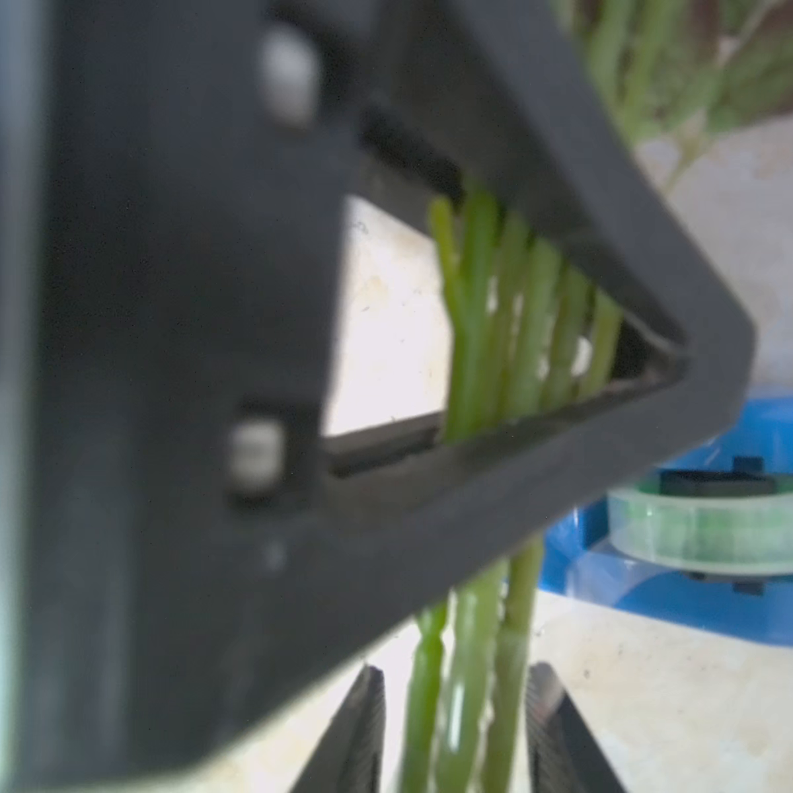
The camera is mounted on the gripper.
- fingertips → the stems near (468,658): 0.036 metres.
